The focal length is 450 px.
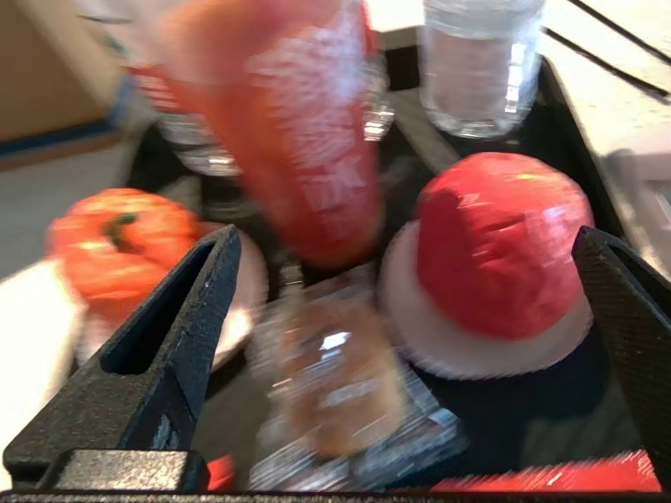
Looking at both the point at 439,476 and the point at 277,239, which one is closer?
the point at 439,476

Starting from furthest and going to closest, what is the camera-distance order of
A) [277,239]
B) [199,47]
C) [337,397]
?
[277,239] > [337,397] > [199,47]

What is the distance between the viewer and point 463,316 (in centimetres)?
19.5

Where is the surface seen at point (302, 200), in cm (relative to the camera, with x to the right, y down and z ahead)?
(-1.5, -2.4, 21.3)

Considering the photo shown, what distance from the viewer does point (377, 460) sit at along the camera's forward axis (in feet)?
0.632

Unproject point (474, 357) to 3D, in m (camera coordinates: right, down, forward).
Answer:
(0.064, 0.049, 0.205)

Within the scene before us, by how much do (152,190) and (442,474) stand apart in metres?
0.284

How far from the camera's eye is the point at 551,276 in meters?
0.170

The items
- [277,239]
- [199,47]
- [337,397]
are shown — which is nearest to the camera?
[199,47]

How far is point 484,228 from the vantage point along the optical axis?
171 millimetres

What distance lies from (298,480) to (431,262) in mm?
112

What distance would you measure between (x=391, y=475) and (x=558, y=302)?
0.331ft

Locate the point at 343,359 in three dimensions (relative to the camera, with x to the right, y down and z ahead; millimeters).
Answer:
(4, 52, 217)

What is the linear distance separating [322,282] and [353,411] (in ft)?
0.259

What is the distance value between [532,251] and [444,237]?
0.118 ft

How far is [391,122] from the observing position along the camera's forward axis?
0.327 m

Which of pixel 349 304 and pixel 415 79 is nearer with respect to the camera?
pixel 349 304

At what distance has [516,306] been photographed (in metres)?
0.177

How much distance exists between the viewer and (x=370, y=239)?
26.0cm

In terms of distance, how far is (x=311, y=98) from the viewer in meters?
0.169

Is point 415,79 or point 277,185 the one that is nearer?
point 277,185

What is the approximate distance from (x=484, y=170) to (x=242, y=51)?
0.336 feet

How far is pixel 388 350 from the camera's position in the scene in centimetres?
21.8
